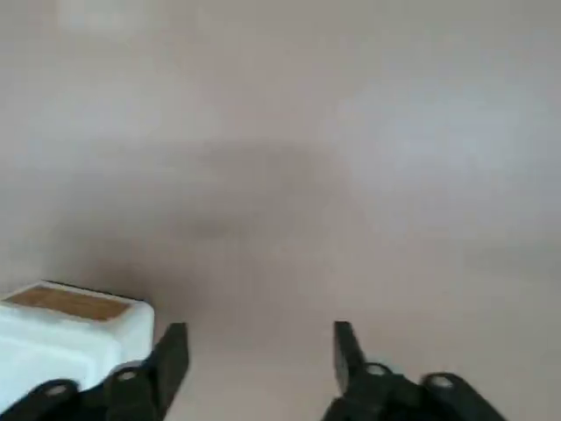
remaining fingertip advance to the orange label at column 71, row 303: 31 centimetres
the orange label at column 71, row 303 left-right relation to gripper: left
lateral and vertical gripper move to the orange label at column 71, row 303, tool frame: left by 29 centimetres / down by 11 centimetres
